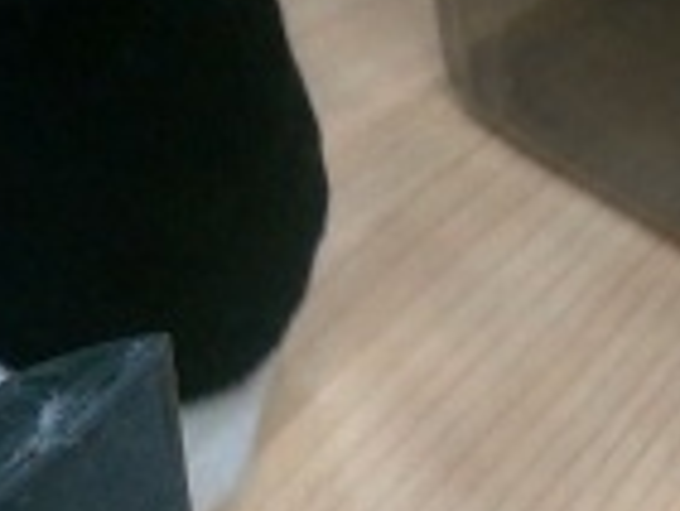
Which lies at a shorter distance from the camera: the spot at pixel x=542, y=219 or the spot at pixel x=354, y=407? The spot at pixel x=354, y=407 is closer to the camera.
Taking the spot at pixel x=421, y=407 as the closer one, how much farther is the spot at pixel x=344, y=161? My estimate is 48 millimeters.
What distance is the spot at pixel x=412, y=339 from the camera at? Roughly 207 millimeters.
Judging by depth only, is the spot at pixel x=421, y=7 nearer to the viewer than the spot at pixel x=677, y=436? No
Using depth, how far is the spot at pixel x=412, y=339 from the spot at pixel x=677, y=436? Estimated: 55 millimeters.
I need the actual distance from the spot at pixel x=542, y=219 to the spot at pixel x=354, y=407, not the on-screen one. That's roughly 62 millimeters.
